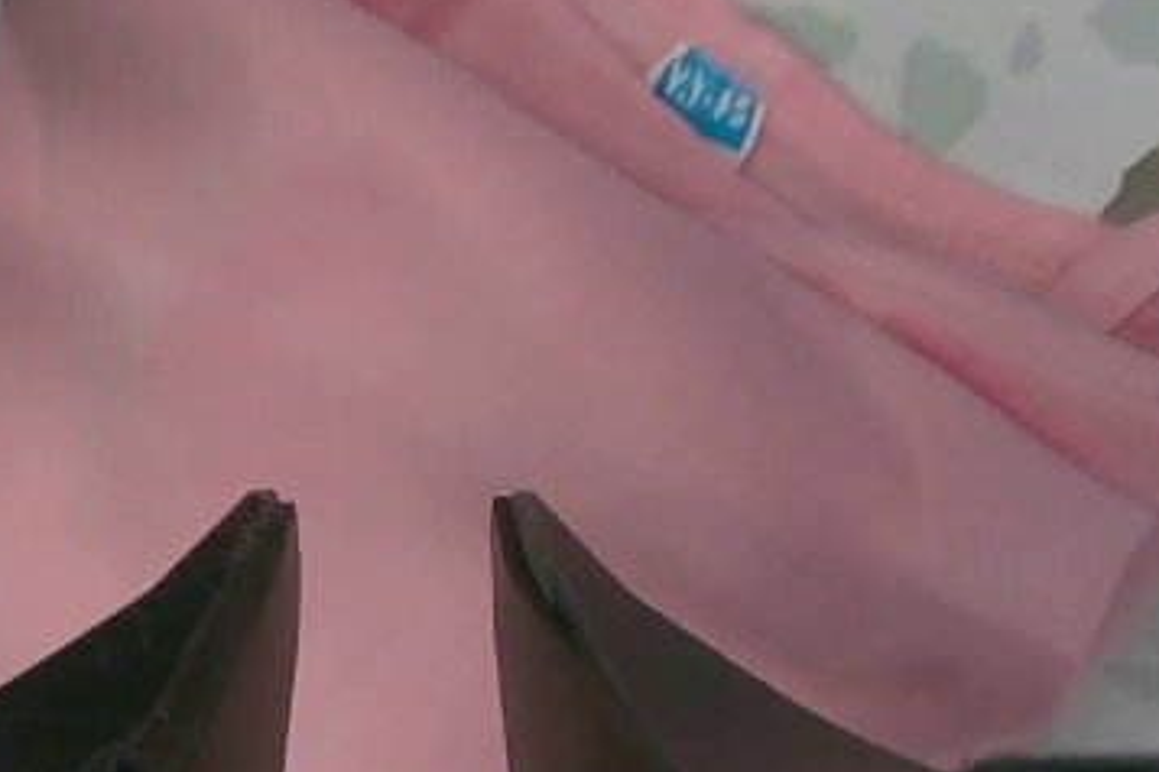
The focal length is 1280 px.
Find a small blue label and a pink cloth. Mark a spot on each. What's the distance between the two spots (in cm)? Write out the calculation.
Small blue label: at (712, 102), depth ~ 23.7 cm
Pink cloth: at (329, 212), depth ~ 22.7 cm
Gap in the image plane ~ 7.4 cm
Depth gap = 23.7 - 22.7 = 1.0 cm
Straight-line distance = sqrt(gap in the image plane**2 + depth gap**2) = sqrt(7.4**2 + 1.0**2) = 7.5 cm
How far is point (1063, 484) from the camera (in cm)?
17.4
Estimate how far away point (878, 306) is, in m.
0.198
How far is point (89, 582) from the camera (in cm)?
26.6
